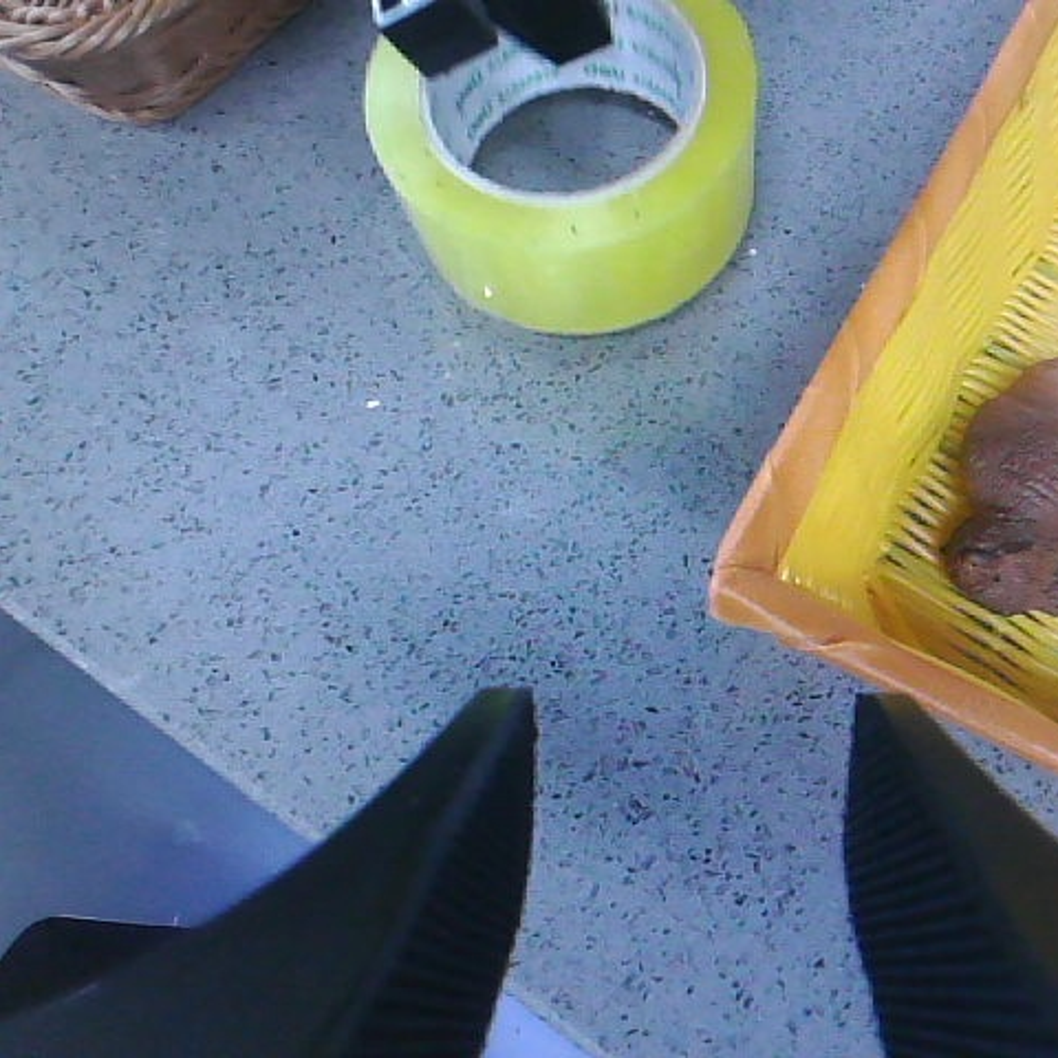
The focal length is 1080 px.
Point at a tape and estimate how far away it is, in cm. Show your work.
Pixel: (605, 258)
Opposite edges: (405, 201), (752, 141)
Size in pixels = sqrt((752 - 405)**2 + (201 - 141)**2) = 352 px
True size ~ 10.0 cm
Depth = focal length * true size / size in pixels = 1080 * 10.0 / 352 = 30.7 cm
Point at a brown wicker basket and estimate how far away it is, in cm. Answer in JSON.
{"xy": [135, 60], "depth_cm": 33.8}
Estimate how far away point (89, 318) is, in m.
0.34
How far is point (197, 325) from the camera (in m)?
0.34
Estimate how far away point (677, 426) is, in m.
0.33
